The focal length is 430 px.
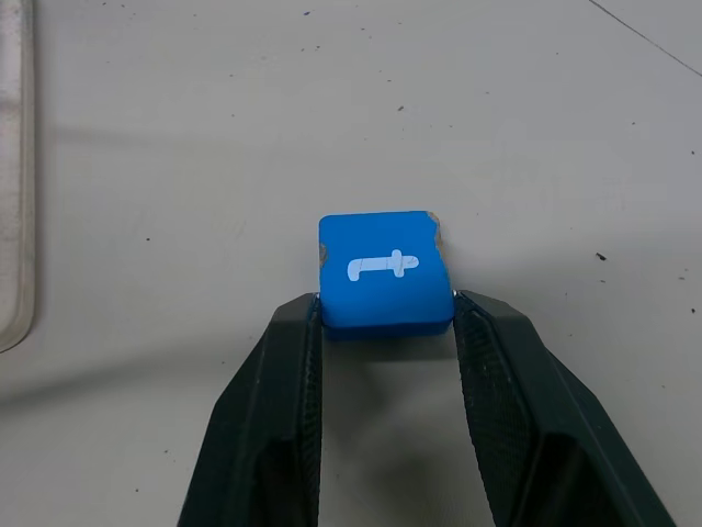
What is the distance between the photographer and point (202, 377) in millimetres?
99

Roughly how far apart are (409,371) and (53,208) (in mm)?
111

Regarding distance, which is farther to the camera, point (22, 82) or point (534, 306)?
point (22, 82)

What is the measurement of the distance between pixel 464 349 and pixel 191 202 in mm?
86

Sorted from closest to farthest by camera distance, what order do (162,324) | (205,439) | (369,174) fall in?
(205,439) → (162,324) → (369,174)

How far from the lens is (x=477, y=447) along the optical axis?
0.079m

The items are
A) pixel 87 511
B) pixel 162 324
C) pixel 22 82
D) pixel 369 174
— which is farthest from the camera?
pixel 22 82

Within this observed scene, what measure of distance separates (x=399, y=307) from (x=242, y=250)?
47 mm

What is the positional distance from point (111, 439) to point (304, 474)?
53 millimetres

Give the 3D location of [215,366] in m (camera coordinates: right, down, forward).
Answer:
(-0.030, 0.024, 0.100)

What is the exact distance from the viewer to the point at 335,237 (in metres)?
0.103

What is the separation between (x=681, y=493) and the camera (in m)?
0.085

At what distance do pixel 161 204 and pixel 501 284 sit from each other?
0.097m

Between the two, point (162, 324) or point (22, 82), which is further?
point (22, 82)

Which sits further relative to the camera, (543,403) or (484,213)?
(484,213)

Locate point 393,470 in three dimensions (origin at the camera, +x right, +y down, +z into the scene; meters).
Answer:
(0.010, 0.043, 0.091)

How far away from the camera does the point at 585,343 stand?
0.330ft

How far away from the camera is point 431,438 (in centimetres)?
9.4

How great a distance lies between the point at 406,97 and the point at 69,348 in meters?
0.125

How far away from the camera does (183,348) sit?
0.337 ft

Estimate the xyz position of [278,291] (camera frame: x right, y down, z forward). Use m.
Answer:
(-0.017, 0.007, 0.110)

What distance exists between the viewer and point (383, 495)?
88mm

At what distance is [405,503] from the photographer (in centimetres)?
8.6
